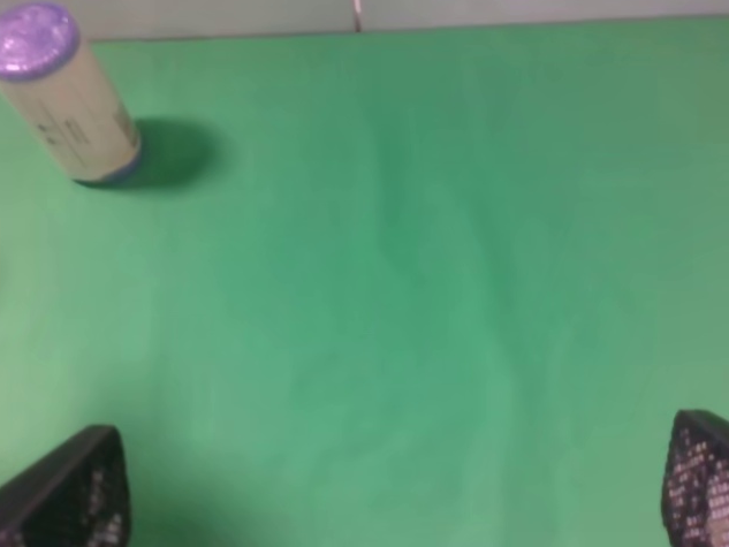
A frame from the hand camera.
The spot at pixel [218, 437] — depth? Reply in plain English.
In this image, the depth of the spot at pixel [218, 437] is roughly 40.3 cm.
I want to know how far the spot at pixel [162, 522] is from the camera. Reply in plain English.
The camera depth at the spot at pixel [162, 522] is 38.0 cm.
Please compare the spot at pixel [378, 209] and the spot at pixel [82, 453] and say which is nearer to the camera. Reply in plain English.
Between the spot at pixel [378, 209] and the spot at pixel [82, 453], the lens is nearest to the spot at pixel [82, 453].
Can you tell if the purple-lidded jar at [67, 95] is more than 30 cm away from the camera?
yes
